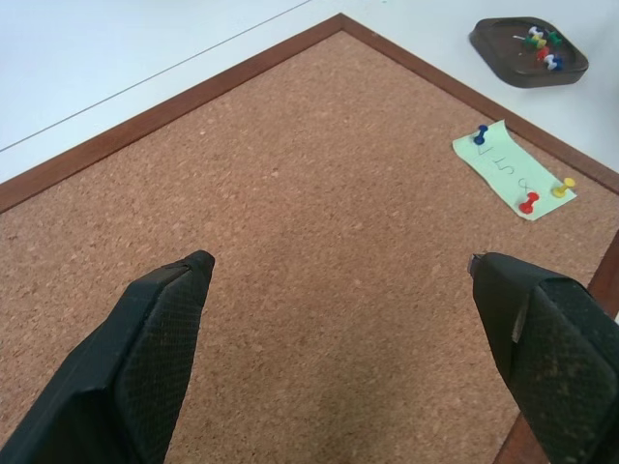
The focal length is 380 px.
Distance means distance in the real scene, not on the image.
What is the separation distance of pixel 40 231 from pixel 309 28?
25.7 cm

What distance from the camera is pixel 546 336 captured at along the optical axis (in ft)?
0.224

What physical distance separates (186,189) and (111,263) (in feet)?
0.189

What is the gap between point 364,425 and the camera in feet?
0.539

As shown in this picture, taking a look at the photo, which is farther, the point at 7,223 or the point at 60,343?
the point at 7,223

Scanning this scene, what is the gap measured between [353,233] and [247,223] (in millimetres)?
60

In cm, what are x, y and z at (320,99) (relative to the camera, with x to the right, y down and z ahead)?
(0.8, -9.9, 27.8)

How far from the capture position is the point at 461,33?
14.92 inches

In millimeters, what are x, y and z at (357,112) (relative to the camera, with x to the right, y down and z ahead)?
(34, -88, 274)

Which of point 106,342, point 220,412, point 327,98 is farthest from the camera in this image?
point 327,98

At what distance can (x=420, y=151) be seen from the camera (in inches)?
10.21

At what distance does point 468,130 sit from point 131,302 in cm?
26.9

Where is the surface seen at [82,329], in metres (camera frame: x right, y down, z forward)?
(-0.105, 0.044, 0.174)

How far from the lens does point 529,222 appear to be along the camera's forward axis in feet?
0.773

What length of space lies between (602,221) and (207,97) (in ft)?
0.900

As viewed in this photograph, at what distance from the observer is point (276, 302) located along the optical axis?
19.0 centimetres

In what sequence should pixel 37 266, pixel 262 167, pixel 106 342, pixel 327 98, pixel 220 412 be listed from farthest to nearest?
pixel 327 98
pixel 262 167
pixel 37 266
pixel 220 412
pixel 106 342

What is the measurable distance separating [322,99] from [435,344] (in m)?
0.186

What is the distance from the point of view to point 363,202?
0.230m

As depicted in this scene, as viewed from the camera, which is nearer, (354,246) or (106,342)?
(106,342)

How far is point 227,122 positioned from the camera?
10.03 inches

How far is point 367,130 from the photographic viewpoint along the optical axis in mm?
264
